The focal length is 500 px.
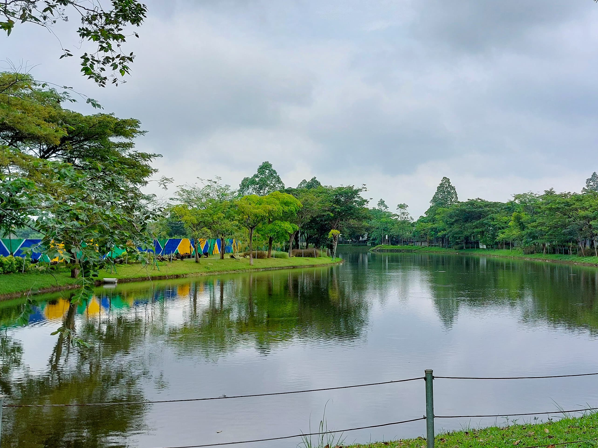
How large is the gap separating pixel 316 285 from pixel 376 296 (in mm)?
5973

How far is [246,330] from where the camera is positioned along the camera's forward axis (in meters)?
16.3

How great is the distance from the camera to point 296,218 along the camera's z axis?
177 feet

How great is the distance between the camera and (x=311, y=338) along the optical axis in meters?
15.0

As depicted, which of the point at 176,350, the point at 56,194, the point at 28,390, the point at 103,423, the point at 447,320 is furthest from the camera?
the point at 447,320

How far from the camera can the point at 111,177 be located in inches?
192

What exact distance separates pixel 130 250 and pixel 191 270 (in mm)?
32263

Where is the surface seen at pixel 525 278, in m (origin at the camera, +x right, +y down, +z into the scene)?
(15.66, 3.75, 33.16)

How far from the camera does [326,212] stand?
57.1 metres

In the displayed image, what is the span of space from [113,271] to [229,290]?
75.8 ft

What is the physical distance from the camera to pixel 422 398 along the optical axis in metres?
9.54

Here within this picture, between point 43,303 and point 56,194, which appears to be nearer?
point 56,194

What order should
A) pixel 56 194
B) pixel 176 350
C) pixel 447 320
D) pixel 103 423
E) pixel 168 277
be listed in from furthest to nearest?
pixel 168 277 → pixel 447 320 → pixel 176 350 → pixel 103 423 → pixel 56 194

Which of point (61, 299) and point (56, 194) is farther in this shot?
point (61, 299)

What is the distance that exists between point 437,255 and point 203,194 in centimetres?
4646

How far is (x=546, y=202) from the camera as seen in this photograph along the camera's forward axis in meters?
54.9

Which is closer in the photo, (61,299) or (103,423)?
(103,423)

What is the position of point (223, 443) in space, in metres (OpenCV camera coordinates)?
(-0.94, 2.81, 6.76)

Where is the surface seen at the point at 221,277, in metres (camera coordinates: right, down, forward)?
(-5.11, 3.52, 34.59)

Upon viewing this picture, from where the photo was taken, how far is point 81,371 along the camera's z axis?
475 inches

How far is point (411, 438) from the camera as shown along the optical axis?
7464mm

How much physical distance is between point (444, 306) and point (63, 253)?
1953 cm

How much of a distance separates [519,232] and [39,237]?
2464 inches
